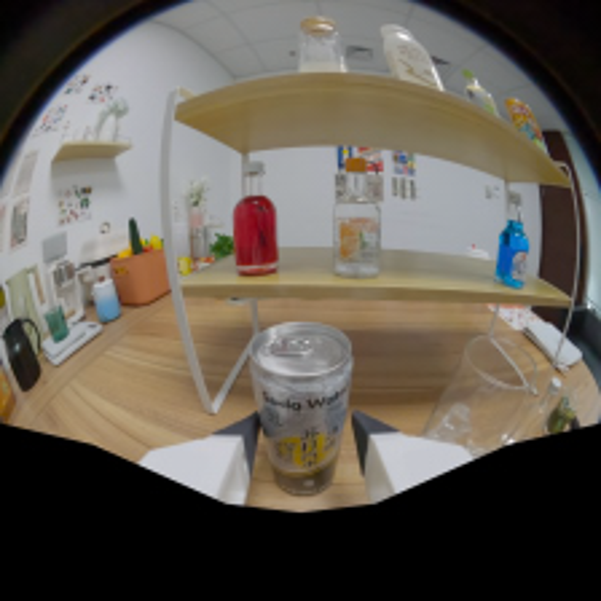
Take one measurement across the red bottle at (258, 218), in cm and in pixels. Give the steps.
Actual size ≈ 3.3 cm
Edge pixels: (234, 218), (275, 218)
Size in the image = 275 - 234 = 41 px
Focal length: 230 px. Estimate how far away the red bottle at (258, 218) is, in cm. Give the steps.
Depth = focal length × actual size / size in the image = 230 × 3.3 / 41 = 18.5 cm
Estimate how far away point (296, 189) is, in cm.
182.0
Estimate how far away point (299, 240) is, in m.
1.981
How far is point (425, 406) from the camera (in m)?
0.238
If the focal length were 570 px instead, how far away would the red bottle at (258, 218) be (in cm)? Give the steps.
Depth = focal length × actual size / size in the image = 570 × 3.3 / 41 = 45.9 cm
